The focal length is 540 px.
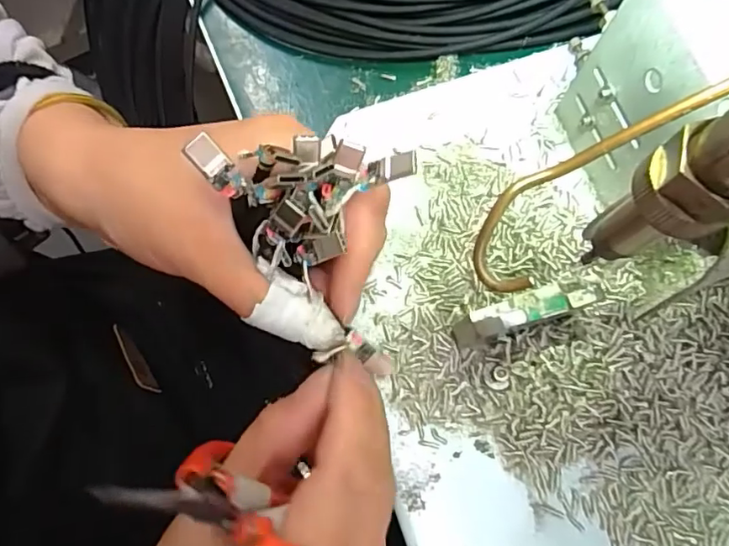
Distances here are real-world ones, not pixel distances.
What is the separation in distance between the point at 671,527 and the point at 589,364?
69mm

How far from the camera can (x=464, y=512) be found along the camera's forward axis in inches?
8.59

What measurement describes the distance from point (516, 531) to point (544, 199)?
142 millimetres

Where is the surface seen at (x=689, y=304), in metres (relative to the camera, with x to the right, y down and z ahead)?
(0.139, 0.013, 0.237)

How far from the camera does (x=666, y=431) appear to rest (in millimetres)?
225

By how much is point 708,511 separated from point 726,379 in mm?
53

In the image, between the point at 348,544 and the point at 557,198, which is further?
the point at 557,198

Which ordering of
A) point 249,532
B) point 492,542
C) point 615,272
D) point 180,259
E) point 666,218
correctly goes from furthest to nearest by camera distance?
point 615,272
point 492,542
point 180,259
point 249,532
point 666,218

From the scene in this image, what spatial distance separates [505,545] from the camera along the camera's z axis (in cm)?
21.5

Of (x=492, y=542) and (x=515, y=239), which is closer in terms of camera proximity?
(x=492, y=542)

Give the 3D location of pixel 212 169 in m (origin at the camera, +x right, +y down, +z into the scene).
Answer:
(-0.041, -0.028, 0.144)

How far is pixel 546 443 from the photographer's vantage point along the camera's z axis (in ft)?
0.73

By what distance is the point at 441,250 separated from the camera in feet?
0.81

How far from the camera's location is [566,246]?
0.24 metres

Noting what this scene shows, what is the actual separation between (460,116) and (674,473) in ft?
0.59

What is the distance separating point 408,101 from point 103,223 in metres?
0.16

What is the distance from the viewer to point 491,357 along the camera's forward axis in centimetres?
22.7

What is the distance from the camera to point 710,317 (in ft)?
0.78

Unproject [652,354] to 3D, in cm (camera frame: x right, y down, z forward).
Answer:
(11.9, 3.4, 23.0)

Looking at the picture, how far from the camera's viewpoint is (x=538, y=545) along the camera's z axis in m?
0.21

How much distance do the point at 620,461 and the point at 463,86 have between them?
0.18 m

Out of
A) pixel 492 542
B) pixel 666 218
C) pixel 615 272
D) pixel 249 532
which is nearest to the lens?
pixel 666 218

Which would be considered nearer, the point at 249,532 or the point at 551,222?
the point at 249,532
